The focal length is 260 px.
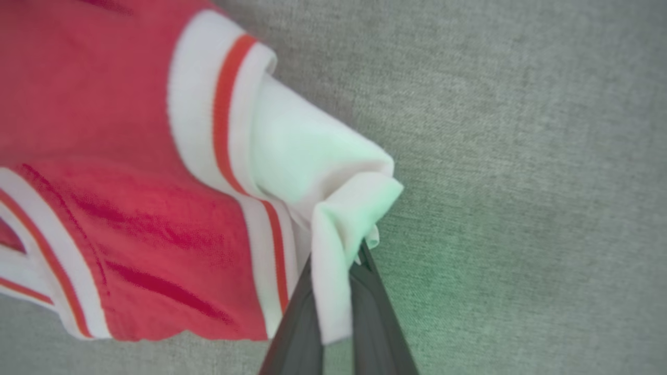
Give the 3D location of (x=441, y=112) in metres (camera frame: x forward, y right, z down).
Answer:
(0.108, 0.045, -0.031)

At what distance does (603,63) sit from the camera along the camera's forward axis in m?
0.108

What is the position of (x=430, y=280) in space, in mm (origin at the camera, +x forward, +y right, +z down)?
(112, 42, 41)

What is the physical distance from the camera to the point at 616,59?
0.108 metres

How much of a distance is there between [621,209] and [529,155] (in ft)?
0.165

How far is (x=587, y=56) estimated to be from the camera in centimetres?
10.8

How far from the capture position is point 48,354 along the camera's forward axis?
0.125m

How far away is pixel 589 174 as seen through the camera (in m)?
0.109

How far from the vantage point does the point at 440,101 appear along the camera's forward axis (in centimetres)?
10.8

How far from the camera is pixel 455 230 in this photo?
110mm

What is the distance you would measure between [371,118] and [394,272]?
0.219ft

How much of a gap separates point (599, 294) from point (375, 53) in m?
0.146

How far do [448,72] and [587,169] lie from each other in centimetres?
7.4

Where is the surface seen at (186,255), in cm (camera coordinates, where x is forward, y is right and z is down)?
(9.9, -5.7, 2.7)

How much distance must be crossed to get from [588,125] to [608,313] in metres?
0.086

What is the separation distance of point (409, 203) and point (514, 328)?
0.073 m

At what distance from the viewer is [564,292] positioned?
11.1 centimetres

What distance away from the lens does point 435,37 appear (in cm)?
10.7
